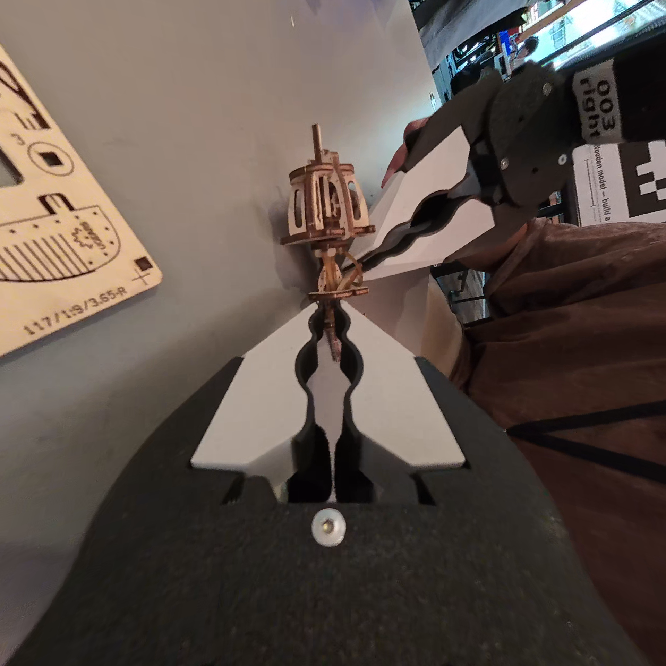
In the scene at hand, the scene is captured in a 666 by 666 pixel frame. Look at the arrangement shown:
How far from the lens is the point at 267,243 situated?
0.495 feet

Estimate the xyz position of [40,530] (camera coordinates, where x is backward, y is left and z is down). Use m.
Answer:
(-0.074, 0.077, 0.052)

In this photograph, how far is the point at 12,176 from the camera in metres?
0.078

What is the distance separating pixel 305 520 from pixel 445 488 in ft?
0.099

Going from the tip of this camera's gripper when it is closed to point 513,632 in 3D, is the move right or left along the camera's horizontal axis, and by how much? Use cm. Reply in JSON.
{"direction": "right", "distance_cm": 2.5}

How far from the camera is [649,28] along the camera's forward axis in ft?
0.391

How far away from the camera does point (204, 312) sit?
4.61 inches

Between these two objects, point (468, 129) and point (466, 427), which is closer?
point (466, 427)

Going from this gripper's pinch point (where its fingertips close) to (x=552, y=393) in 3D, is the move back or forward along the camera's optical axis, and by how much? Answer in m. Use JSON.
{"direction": "forward", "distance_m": 0.190}

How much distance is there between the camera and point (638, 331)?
313 millimetres

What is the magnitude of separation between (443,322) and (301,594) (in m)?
0.435

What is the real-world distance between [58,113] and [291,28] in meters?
0.188

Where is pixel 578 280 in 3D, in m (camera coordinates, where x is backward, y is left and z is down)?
(-0.376, -0.330, -0.070)

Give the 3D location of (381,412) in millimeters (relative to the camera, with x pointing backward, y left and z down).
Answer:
(-77, -13, 22)

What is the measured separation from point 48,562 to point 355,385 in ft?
0.312

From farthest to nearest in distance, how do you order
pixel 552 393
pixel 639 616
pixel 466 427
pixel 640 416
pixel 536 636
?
pixel 552 393
pixel 640 416
pixel 639 616
pixel 466 427
pixel 536 636

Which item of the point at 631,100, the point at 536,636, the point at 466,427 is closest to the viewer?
the point at 536,636

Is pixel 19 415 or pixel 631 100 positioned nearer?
pixel 19 415

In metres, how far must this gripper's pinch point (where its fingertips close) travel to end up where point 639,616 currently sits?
0.364

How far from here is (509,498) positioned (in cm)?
5.8

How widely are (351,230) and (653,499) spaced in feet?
1.187

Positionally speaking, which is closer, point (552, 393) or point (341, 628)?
point (341, 628)

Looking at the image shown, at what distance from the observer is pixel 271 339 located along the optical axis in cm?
10.5

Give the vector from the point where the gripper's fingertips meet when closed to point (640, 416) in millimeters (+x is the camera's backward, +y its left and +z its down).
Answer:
(-131, -312, 99)

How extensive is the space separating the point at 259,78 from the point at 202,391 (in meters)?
0.185

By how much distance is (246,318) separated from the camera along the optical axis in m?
0.133

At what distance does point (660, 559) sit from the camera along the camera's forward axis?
9.31 inches
